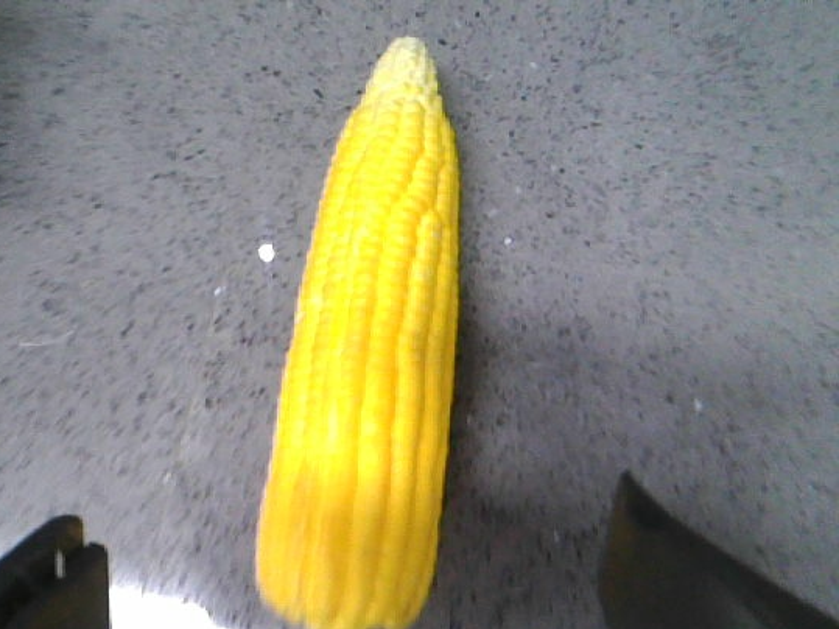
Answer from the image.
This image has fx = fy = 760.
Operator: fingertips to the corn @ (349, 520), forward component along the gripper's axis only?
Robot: In the gripper's forward direction, the gap from the tips to the corn @ (349, 520) measures 7.9 centimeters.
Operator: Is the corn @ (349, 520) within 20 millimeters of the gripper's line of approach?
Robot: no
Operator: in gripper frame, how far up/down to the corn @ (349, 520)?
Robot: The up/down move of the end effector in its own frame that lines it up with the corn @ (349, 520) is 4.3 centimeters down.
